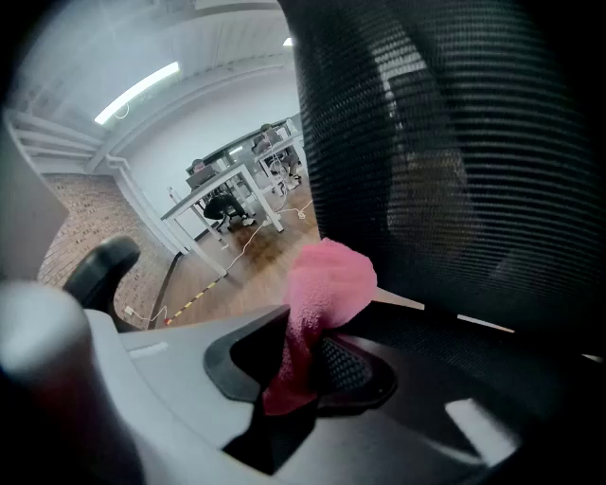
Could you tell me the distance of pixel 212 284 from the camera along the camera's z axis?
1196mm

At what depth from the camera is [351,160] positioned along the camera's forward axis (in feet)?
0.215

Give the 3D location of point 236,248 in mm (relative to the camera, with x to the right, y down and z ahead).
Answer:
(-791, 99, 1525)

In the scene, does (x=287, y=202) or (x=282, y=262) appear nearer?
(x=282, y=262)

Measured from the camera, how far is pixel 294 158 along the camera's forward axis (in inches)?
84.44

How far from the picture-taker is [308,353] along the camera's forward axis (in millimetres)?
79

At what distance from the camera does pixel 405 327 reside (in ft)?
0.319

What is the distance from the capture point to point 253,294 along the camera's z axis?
909 mm

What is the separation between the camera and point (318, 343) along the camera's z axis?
8.4 cm

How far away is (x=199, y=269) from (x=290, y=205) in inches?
56.79

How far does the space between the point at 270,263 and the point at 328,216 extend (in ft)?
3.418

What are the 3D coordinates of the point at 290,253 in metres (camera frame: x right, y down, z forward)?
(-0.118, 0.102, 1.076)

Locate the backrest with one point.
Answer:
(454,142)

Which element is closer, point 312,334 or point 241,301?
point 312,334

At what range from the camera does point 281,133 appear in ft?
5.339

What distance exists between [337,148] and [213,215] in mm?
2517

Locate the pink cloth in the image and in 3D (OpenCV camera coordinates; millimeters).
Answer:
(318, 303), at (8, 40, 86)

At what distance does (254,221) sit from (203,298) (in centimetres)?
115.3

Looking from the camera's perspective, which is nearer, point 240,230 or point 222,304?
point 222,304
